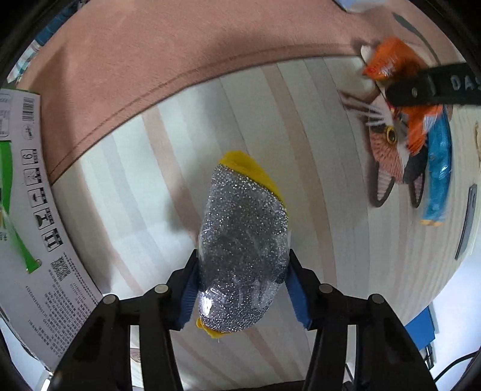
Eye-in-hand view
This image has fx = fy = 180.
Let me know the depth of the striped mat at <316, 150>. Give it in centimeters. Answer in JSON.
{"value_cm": 10.8}
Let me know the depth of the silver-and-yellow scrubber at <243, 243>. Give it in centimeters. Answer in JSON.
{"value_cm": 9.1}
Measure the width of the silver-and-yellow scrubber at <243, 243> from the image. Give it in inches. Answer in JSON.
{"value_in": 2.0}
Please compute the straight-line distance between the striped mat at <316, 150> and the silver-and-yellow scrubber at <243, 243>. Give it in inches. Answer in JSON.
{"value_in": 2.9}
